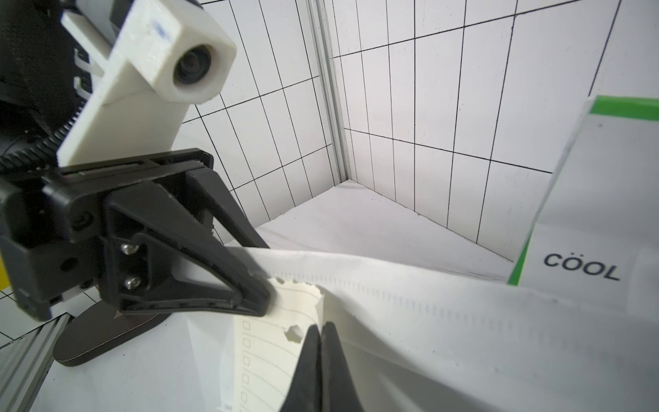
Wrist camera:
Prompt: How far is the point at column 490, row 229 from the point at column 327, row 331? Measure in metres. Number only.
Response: 0.397

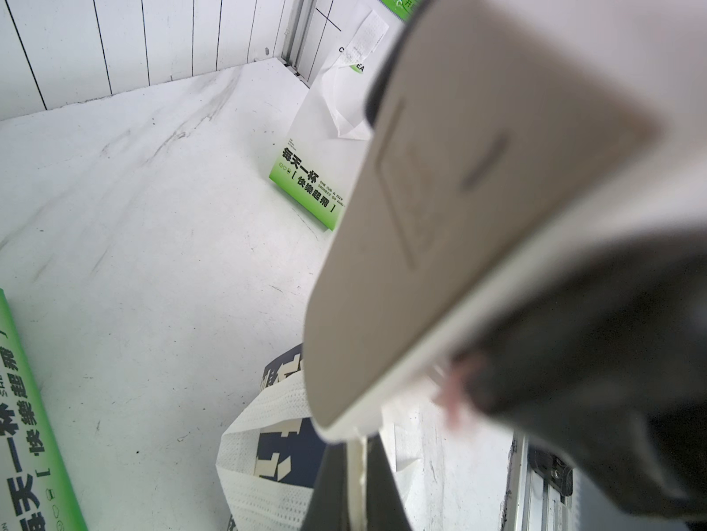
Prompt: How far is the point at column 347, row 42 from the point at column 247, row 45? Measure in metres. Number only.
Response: 0.312

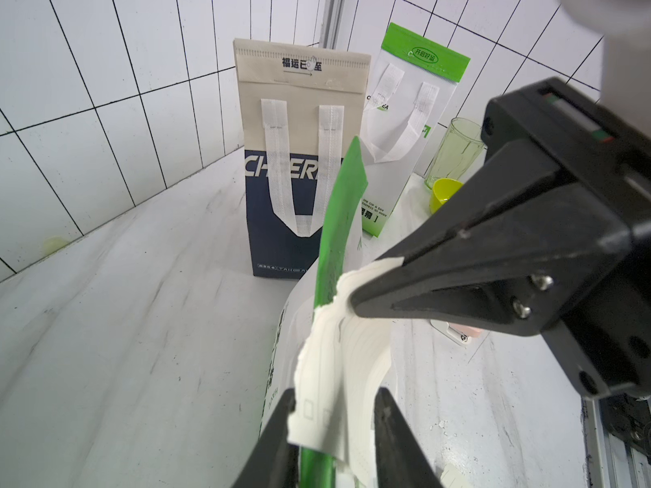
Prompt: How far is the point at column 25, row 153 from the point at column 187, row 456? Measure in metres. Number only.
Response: 0.345

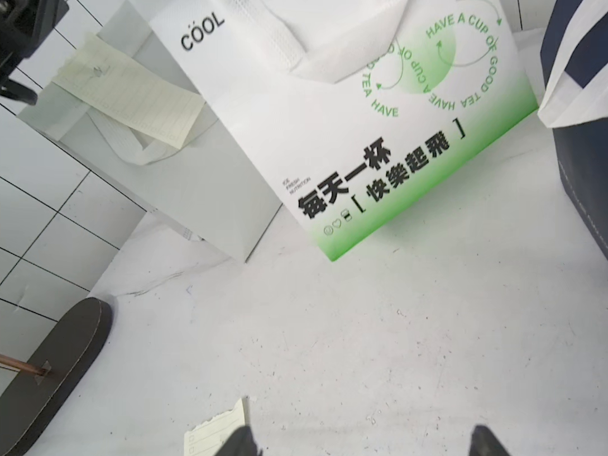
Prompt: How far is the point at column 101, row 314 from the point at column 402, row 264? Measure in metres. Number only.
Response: 0.462

